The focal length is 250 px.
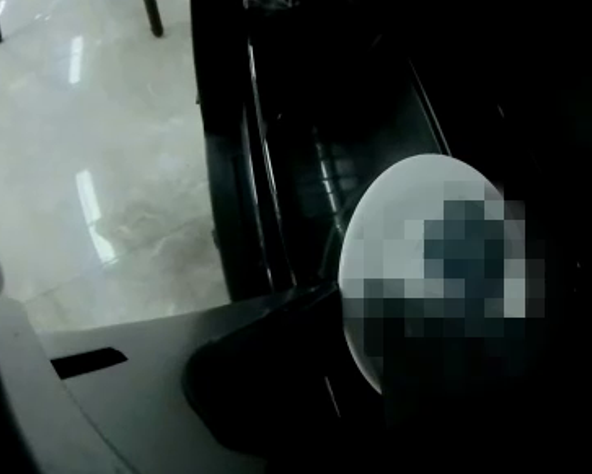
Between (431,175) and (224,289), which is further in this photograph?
(224,289)

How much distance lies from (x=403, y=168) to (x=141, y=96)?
1.462 ft

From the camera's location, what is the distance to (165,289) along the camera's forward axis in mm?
349

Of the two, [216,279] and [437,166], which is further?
[216,279]

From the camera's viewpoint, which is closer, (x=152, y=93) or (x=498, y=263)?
(x=498, y=263)

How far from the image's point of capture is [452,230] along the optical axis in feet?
0.400

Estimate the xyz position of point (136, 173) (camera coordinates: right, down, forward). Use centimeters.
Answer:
(-24.7, -8.2, 35.0)

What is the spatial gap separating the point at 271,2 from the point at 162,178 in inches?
11.95

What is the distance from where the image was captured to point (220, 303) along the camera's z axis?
362 mm

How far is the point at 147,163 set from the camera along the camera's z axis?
1.162 ft

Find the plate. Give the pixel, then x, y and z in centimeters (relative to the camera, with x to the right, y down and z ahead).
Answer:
(392, 240), at (4.9, 0.3, 12.2)

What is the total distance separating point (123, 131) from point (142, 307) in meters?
0.265

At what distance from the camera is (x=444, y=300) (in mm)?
121

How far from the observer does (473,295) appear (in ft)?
0.398

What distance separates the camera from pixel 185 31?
372 mm

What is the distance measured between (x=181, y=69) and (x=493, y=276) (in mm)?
523

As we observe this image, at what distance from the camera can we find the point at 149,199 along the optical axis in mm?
352

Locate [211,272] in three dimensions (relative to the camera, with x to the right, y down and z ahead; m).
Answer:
(-0.119, 0.053, 0.361)
